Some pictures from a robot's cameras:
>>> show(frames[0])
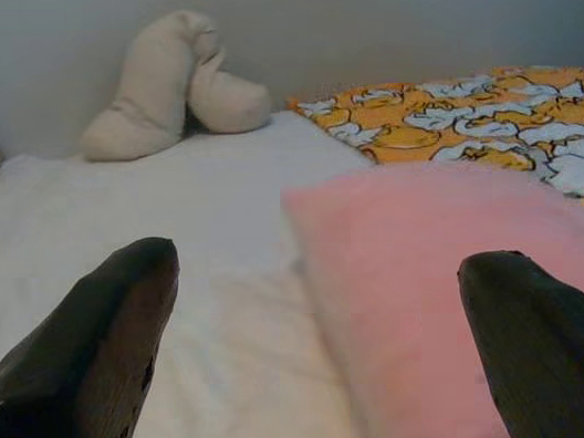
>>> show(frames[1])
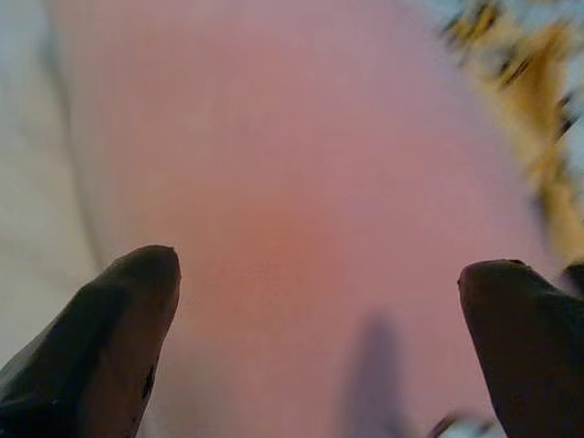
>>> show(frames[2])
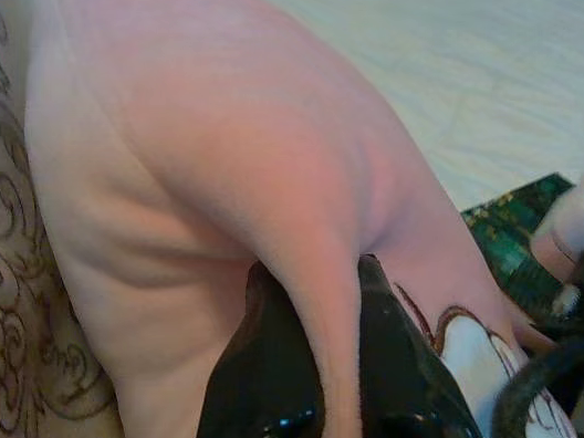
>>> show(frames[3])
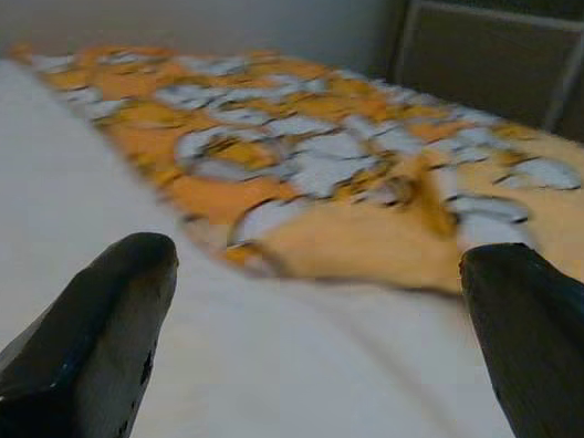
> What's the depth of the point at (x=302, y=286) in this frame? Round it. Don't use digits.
forty-two centimetres
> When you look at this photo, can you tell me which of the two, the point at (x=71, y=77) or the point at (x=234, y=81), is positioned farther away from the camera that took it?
the point at (x=234, y=81)
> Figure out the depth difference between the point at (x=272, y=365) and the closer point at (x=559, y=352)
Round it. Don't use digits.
twenty-seven centimetres
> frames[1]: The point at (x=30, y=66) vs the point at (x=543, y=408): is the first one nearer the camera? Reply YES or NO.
NO
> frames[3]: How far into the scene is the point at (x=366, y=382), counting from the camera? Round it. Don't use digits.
thirty-four centimetres
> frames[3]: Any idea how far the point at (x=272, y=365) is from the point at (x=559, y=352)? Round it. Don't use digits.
twenty-nine centimetres
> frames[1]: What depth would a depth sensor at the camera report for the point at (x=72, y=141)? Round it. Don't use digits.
twenty-eight centimetres
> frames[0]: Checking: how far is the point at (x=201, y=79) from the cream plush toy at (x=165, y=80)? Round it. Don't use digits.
eight centimetres
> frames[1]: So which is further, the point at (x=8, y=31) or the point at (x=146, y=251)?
the point at (x=8, y=31)
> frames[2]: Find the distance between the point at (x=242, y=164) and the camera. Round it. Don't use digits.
eight centimetres
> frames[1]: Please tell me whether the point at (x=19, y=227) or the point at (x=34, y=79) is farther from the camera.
the point at (x=34, y=79)
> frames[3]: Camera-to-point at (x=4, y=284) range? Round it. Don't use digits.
thirty-eight centimetres
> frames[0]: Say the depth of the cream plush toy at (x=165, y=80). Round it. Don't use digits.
one hundred four centimetres
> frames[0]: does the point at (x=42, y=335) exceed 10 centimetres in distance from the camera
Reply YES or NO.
NO
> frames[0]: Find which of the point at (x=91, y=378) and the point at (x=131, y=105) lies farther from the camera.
the point at (x=131, y=105)
